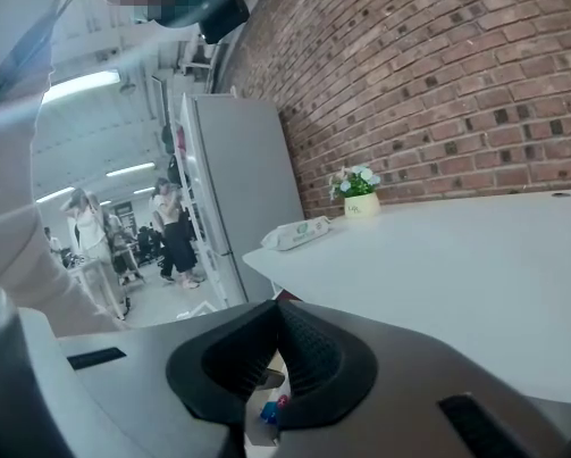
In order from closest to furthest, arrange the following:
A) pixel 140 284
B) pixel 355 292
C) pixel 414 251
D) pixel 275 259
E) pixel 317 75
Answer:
pixel 355 292 → pixel 414 251 → pixel 275 259 → pixel 317 75 → pixel 140 284

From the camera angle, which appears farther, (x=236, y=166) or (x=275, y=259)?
(x=236, y=166)

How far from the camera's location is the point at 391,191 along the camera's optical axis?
0.63m

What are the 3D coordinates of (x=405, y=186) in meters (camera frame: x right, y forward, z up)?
(0.464, 0.568, 0.154)

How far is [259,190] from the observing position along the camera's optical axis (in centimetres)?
87.4

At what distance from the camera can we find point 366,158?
2.174 ft

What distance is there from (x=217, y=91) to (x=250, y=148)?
5.721 ft

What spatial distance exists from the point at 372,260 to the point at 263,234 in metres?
0.67

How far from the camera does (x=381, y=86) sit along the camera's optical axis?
47.8 centimetres

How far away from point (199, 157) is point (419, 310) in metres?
0.88

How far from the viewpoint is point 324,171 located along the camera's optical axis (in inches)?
34.54

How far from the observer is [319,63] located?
62.2 cm

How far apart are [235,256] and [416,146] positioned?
89.6 centimetres

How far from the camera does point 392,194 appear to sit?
24.66 inches

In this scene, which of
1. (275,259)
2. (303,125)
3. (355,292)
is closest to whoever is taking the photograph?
(355,292)

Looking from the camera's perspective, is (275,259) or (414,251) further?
(275,259)

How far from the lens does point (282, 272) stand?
0.34 metres

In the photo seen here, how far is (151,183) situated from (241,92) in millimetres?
3875

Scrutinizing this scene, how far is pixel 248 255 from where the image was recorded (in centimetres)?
48.4

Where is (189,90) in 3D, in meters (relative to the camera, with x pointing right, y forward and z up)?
(-1.155, 1.494, 1.618)

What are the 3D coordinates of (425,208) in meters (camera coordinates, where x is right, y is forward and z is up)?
(0.439, 0.450, 0.056)

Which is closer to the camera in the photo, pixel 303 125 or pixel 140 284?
pixel 303 125

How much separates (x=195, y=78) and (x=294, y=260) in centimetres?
223.9
